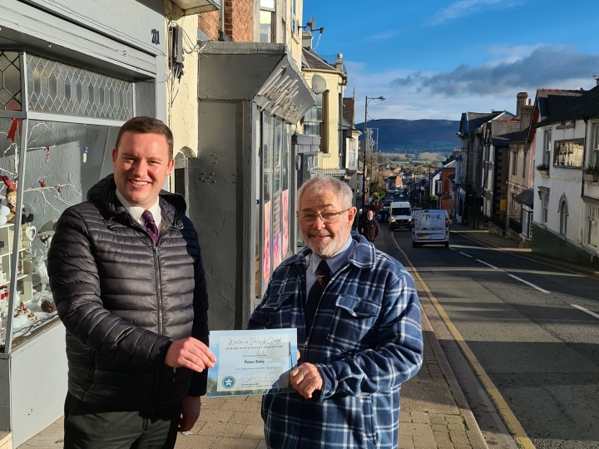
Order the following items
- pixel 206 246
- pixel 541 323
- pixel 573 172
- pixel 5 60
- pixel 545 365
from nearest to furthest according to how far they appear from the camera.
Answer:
1. pixel 5 60
2. pixel 206 246
3. pixel 545 365
4. pixel 541 323
5. pixel 573 172

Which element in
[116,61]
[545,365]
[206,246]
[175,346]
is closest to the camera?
[175,346]

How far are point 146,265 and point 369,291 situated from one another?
99 centimetres

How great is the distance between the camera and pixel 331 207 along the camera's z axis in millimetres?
2825

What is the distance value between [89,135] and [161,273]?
3334mm

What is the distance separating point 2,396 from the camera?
4090 mm

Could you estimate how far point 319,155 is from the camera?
26431 millimetres

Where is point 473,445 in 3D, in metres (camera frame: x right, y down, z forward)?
(1.53, 1.94, 5.39)

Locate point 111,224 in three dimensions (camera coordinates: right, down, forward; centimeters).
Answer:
(-80, 0, 263)

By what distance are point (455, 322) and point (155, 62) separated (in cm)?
798

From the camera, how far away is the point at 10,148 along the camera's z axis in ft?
14.9

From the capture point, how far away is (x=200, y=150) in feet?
23.3

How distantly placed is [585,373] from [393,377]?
21.6 ft

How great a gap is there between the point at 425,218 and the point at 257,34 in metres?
24.2

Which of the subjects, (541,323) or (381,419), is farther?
(541,323)

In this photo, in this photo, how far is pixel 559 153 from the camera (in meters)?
31.4

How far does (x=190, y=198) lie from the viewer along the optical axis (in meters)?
7.13

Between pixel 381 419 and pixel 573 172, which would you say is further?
pixel 573 172

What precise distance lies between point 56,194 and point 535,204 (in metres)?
34.8

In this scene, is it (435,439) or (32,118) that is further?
(435,439)

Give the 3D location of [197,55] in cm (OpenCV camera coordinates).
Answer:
(-116, -193, 701)

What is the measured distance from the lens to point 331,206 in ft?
9.27

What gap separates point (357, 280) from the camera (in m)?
2.74
